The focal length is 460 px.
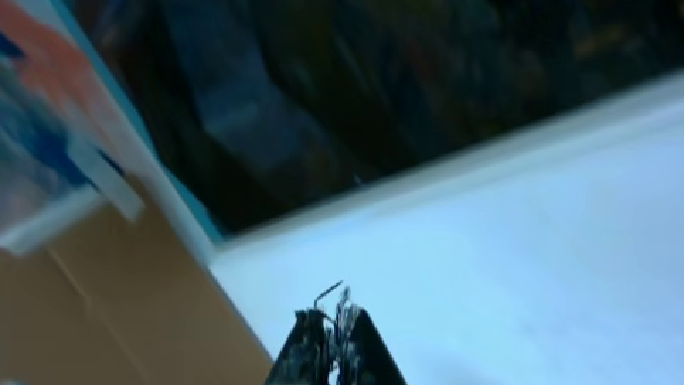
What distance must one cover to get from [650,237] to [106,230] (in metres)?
0.861

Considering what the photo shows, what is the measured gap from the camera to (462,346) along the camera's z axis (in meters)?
0.675

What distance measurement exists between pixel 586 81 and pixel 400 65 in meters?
0.205

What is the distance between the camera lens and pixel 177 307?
92.2cm

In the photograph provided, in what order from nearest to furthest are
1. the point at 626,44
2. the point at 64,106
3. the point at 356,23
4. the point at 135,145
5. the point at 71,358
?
the point at 626,44, the point at 356,23, the point at 71,358, the point at 64,106, the point at 135,145

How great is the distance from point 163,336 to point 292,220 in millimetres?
360

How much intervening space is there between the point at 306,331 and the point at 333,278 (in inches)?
27.14

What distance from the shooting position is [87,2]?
84.9 cm

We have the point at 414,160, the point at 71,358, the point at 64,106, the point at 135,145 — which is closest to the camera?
the point at 414,160

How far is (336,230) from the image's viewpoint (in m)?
0.704

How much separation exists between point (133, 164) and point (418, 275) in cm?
63.6

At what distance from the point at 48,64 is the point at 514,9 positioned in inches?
33.93

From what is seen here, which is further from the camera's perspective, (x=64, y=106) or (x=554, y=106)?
(x=64, y=106)

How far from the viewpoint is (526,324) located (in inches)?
23.27

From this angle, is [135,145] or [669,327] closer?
[669,327]

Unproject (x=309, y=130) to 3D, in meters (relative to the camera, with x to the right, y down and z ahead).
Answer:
(-0.050, -0.093, 0.693)

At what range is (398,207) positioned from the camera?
24.26 inches

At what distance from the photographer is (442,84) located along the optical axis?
546 mm

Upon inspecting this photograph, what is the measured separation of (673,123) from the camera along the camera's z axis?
15.68 inches

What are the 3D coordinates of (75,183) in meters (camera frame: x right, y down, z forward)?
(-0.510, -0.018, 0.856)

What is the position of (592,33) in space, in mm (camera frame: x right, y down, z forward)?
(239, -152, 442)

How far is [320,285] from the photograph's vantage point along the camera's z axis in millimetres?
797

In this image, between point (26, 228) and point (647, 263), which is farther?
point (26, 228)
